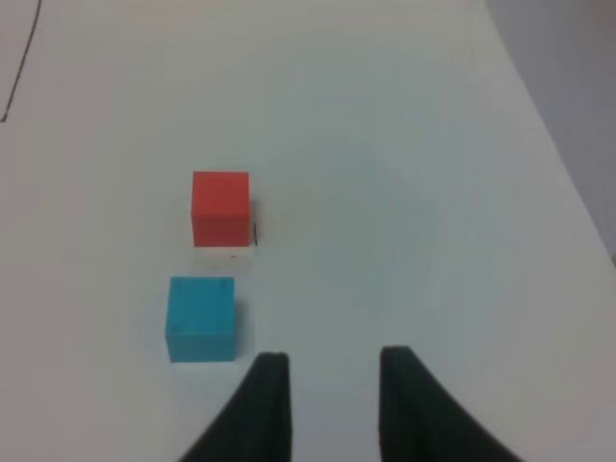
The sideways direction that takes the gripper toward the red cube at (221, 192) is left.
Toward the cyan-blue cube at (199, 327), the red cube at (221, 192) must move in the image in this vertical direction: down.
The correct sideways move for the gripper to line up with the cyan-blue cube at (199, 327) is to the left.
